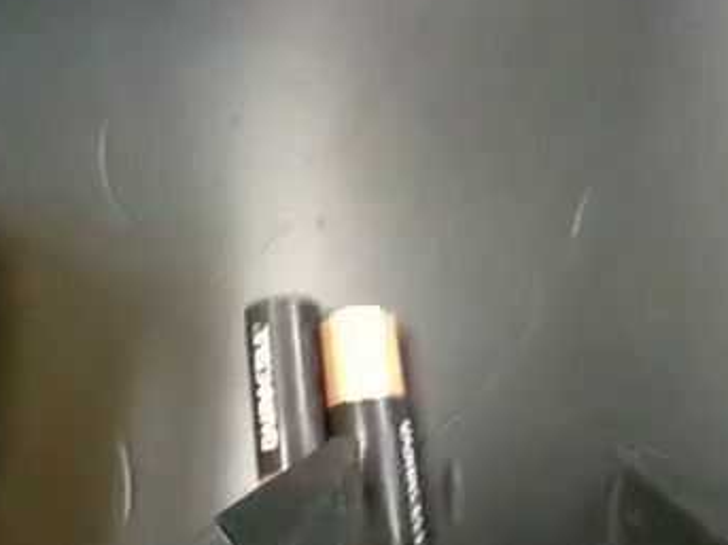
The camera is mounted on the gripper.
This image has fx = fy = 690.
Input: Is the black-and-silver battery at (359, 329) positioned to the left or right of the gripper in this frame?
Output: left
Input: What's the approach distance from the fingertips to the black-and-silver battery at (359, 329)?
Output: about 3.3 cm
